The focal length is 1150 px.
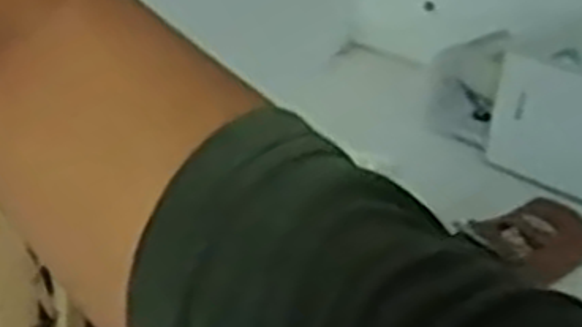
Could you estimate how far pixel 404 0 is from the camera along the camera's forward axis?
0.89m

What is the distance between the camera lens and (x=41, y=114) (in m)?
0.31

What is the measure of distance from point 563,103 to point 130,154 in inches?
17.57

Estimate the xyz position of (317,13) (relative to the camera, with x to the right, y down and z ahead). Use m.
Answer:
(0.020, -0.118, 0.907)

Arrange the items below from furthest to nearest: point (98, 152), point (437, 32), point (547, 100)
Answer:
point (437, 32)
point (547, 100)
point (98, 152)

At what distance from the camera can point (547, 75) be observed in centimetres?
70.0

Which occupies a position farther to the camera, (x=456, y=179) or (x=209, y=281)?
(x=456, y=179)

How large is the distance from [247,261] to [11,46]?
91 millimetres

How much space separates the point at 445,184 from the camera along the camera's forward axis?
78.3 centimetres

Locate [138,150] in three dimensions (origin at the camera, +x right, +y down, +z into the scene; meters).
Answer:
(-0.041, -0.003, 0.305)

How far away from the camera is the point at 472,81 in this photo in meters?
0.80

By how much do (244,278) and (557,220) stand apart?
0.42 metres

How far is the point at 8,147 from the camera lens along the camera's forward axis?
0.32 m

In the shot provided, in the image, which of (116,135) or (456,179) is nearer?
(116,135)

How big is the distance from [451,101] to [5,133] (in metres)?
0.52

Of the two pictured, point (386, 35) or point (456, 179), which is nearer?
point (456, 179)

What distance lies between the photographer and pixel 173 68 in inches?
12.55

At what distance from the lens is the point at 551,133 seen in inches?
28.18

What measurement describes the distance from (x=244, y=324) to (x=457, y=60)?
54.9 cm

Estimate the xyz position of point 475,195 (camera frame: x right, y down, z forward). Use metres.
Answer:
(0.120, 0.021, 0.769)

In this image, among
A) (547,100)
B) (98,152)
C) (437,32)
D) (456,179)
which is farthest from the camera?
(437,32)

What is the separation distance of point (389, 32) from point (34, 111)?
24.35 inches

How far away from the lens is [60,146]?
1.022ft
